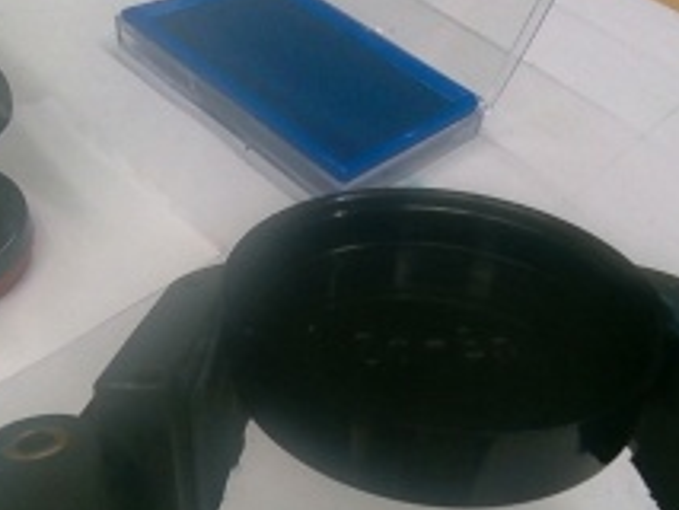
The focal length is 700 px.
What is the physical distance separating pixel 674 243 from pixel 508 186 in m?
0.069

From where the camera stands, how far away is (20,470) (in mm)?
63

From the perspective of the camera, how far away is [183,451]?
70 mm

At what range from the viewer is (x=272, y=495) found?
0.577ft

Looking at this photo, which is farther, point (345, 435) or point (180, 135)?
point (180, 135)

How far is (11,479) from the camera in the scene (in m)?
0.062

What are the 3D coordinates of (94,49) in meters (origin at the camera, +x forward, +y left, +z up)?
(0.306, 0.104, 0.087)

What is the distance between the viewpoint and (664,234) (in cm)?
27.3

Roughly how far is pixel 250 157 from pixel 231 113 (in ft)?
0.065

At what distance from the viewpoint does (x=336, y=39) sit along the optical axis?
0.310 metres

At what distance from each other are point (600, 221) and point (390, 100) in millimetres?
97

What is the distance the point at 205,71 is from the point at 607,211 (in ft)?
0.558

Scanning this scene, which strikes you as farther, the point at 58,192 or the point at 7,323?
the point at 58,192

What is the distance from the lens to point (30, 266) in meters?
0.218

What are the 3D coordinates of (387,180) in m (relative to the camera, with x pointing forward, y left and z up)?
(0.265, -0.019, 0.028)

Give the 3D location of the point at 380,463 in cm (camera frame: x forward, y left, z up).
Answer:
(7.4, -0.5, -2.3)

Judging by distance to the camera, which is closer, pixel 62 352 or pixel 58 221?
pixel 62 352

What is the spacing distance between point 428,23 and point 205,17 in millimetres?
98

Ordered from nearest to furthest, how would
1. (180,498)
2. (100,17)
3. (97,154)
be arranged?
1. (180,498)
2. (97,154)
3. (100,17)

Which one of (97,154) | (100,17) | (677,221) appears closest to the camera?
(97,154)

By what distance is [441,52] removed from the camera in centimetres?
31.3

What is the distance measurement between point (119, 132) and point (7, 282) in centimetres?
8.4

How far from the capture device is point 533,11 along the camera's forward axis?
28.0 cm
